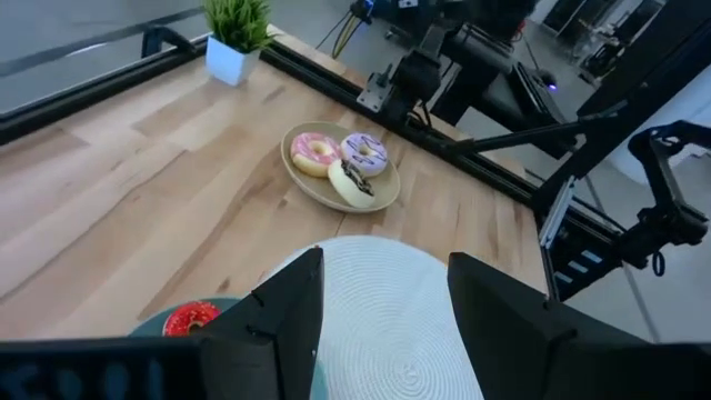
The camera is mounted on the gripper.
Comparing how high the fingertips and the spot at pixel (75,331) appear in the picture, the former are higher.
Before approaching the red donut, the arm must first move 16 cm to the left and 15 cm down.
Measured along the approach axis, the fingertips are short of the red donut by 18 cm.
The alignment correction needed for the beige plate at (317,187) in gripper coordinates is 7 cm to the left and 11 cm down.
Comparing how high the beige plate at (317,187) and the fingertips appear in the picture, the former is higher.
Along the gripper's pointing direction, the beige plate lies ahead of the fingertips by 42 cm.
